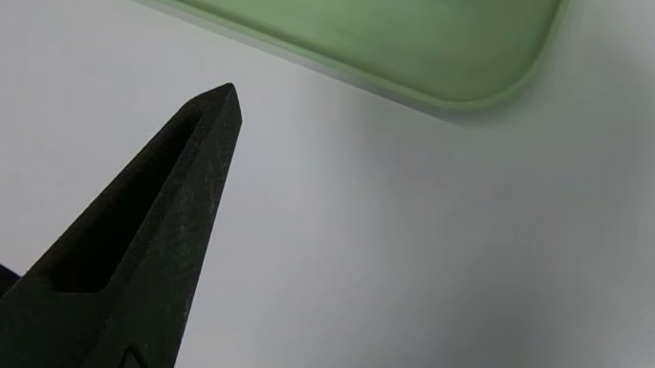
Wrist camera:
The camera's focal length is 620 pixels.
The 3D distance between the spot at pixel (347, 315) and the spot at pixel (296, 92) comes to 0.094 m.
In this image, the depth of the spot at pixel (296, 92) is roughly 0.266 m.
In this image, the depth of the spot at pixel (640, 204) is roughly 0.209 m.
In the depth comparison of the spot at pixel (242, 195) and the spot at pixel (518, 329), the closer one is the spot at pixel (518, 329).
